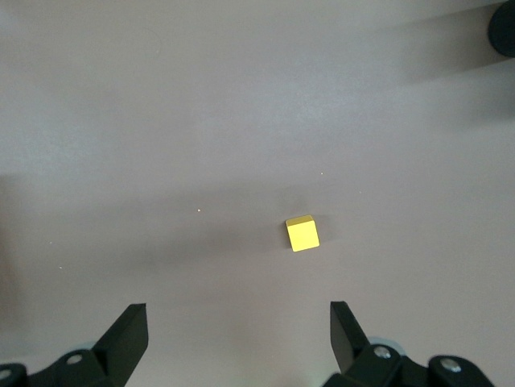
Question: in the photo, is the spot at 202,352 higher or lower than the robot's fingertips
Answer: In the photo, the spot at 202,352 appears lower than the robot's fingertips.

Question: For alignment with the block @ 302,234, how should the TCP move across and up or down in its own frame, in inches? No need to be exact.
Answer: It's 4 in right and 2 in down.

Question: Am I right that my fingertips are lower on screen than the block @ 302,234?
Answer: Yes.

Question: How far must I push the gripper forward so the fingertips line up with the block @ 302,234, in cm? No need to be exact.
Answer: Looks like 39 cm.

